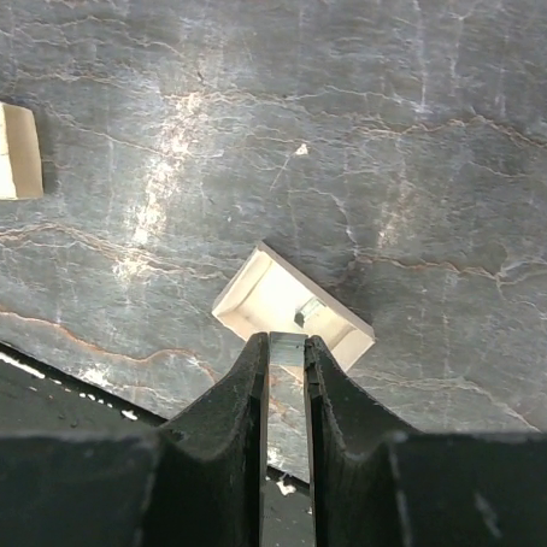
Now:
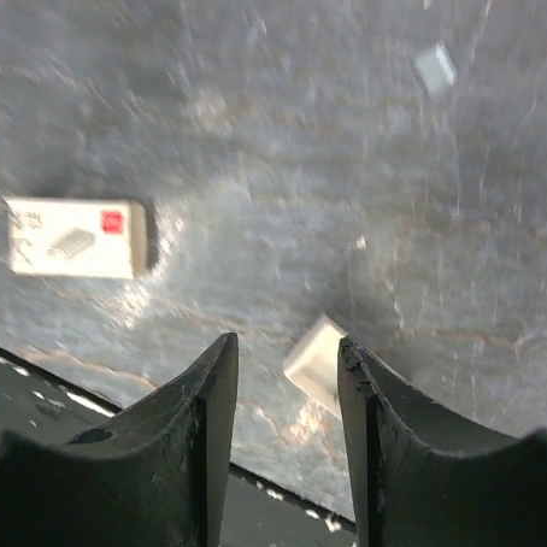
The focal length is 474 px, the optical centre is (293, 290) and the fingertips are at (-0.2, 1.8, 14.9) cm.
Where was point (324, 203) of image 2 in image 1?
[253, 99]
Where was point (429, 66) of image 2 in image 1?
out of view
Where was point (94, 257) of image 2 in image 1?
out of view
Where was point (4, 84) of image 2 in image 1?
out of view
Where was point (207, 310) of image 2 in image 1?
[122, 240]
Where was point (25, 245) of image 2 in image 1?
out of view
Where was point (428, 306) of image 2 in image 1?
[388, 229]
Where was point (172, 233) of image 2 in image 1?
[71, 144]
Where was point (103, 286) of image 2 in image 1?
out of view
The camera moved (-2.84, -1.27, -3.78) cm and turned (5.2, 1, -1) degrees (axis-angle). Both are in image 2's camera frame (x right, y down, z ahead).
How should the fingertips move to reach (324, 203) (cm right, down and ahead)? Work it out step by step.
In image 1: (253, 99)
Lens distortion: small
With the camera's turn undone = (253, 99) rotated by (-5.2, -1, 1) degrees = (249, 146)
Shift in x = 249 − 324 = -75 px
Pixels from centre = 249 − 293 = -44 px
Depth = (focal length × move right − pixels from centre × move ahead) / shift = (474 × (-2.84) − (-44) × (-3.78)) / (-75) = (-1346.16 − 166.32) / (-75) = -1512.48 / (-75) = 20.2 cm
Right of the camera = (x − centre x) × depth / focal length = (324 − 293) × 20.2 / 474 = 1.3 cm
Down from the camera = (y − centre y) × depth / focal length = (203 − 290) × 20.2 / 474 = -3.7 cm
Offset = (right, down, depth) − fingertips = (1.3, -3.7, 20.2) − (-0.2, 1.8, 14.9) = (1.5, -5.5, 5.3) cm
Would the fingertips close on that exact spot? no
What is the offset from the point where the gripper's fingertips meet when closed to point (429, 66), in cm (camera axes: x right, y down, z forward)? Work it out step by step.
In image 1: out of view, so can't triangulate
Estimated depth ≈ 18.6 cm
Right of the camera = (x − centre x) × depth / focal length = (429 − 293) × 18.6 / 474 = 5.3 cm
Down from the camera = (y − centre y) × depth / focal length = (66 − 290) × 18.6 / 474 = -8.8 cm
Offset = (right, down, depth) − fingertips = (5.3, -8.8, 18.6) − (-0.2, 1.8, 14.9) = (5.5, -10.6, 3.7) cm
Would the fingertips close on that exact spot? no
